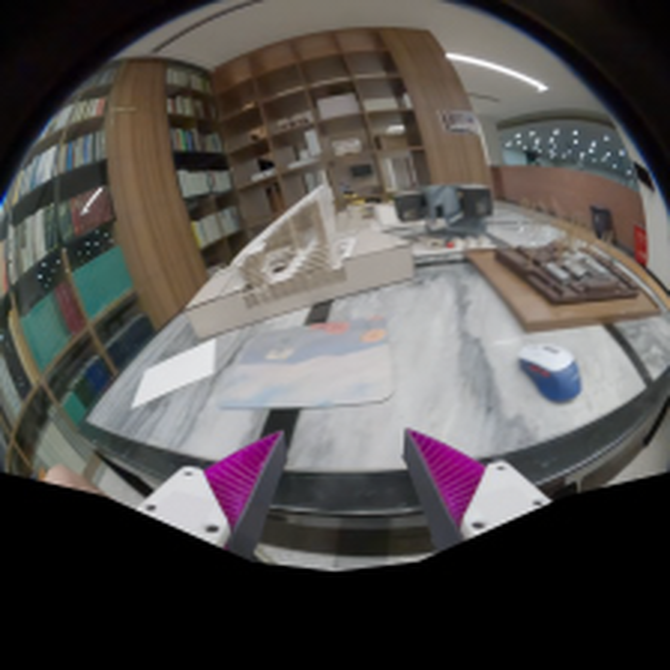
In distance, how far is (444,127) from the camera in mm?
1922

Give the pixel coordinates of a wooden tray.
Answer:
[569, 279]

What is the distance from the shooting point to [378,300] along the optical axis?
53.8 cm

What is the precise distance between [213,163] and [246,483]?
11.197ft

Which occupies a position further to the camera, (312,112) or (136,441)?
(312,112)

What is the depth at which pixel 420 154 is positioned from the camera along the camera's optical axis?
233.8cm

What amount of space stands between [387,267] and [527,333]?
34.2 cm

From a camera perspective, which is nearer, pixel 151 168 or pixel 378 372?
pixel 378 372

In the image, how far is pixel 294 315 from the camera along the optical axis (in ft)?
1.85

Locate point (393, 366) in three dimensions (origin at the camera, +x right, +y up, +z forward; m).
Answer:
(0.079, -0.044, 0.350)

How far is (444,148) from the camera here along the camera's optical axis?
206.6 centimetres

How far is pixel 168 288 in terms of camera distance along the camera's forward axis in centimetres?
151.0

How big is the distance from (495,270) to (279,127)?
298.3 cm

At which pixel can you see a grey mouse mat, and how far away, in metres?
(306, 366), 0.394 metres

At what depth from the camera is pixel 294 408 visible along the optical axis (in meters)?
0.32

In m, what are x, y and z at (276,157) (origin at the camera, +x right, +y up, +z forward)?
(-0.681, 2.053, 2.464)

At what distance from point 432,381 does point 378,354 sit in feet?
0.32

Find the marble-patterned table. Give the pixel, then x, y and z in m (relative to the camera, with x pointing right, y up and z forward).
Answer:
[420,345], at (0.126, -0.016, 0.376)

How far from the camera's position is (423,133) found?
6.625ft

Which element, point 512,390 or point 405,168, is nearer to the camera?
point 512,390
